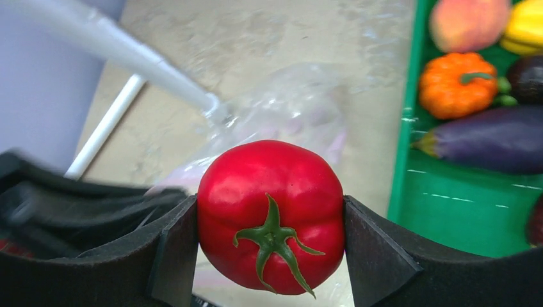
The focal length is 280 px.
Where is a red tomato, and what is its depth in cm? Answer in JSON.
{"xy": [270, 191], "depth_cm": 12.3}
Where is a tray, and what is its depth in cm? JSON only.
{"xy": [464, 206], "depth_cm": 33.9}
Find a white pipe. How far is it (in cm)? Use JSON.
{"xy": [123, 100], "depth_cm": 52.4}
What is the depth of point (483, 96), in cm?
30.9
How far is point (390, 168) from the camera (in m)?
0.377
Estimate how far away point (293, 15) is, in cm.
46.3
